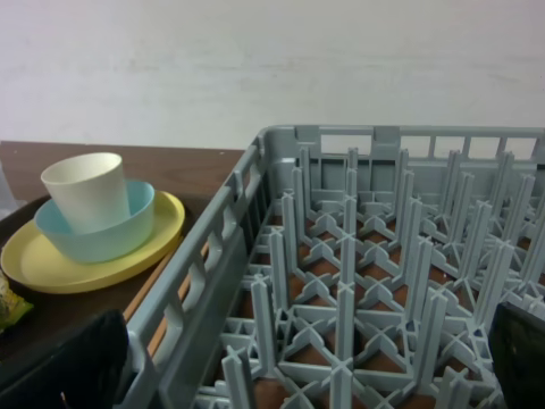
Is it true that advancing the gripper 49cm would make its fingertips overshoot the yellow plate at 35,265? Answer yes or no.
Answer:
Yes.
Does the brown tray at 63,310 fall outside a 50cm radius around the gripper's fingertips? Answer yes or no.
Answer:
No.
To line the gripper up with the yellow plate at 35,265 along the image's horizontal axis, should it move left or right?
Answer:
Left.
